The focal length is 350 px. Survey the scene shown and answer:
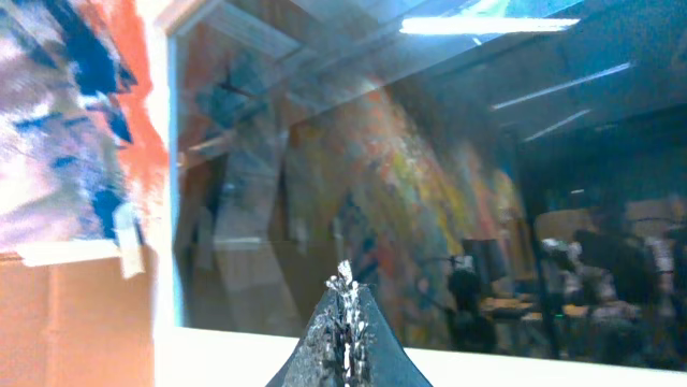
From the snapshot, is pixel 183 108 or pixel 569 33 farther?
pixel 183 108

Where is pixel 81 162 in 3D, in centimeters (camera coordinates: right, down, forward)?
(-68.4, -7.7, 91.0)

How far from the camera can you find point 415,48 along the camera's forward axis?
614mm

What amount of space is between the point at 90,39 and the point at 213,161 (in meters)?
0.522

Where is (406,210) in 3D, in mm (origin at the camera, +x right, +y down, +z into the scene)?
(112, 31, 591)

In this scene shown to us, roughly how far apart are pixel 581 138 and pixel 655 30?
0.146 m

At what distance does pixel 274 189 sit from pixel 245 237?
0.477 feet

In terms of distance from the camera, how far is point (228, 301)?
850 millimetres

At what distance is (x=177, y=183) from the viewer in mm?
1073

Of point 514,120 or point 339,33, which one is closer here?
point 514,120

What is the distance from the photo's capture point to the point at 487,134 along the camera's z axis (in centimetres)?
52.4

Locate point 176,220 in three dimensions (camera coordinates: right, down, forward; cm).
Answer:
(-49.2, 8.7, 104.4)

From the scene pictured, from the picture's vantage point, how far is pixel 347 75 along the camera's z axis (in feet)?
2.308

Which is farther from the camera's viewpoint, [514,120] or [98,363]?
[98,363]

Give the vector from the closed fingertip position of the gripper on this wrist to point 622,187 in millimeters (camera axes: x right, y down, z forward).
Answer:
(342, -40, 323)

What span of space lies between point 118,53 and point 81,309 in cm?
74.7

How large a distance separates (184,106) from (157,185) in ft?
0.859

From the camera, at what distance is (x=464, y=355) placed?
1.585 ft

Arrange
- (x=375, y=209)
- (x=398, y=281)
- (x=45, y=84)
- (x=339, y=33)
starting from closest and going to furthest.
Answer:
(x=398, y=281) < (x=375, y=209) < (x=339, y=33) < (x=45, y=84)

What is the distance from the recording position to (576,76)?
463 millimetres

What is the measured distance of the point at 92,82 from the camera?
98.5 centimetres

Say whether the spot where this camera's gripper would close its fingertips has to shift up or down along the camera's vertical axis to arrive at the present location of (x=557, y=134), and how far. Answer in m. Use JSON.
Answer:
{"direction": "up", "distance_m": 0.112}

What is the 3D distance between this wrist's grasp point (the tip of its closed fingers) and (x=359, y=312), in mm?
20

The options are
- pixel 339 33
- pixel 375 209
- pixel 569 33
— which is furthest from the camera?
pixel 339 33

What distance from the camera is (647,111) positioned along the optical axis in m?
0.414

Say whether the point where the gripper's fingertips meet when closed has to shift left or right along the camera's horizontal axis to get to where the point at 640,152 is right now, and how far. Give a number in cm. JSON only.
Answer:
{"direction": "right", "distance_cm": 35.9}

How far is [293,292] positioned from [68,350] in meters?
0.541
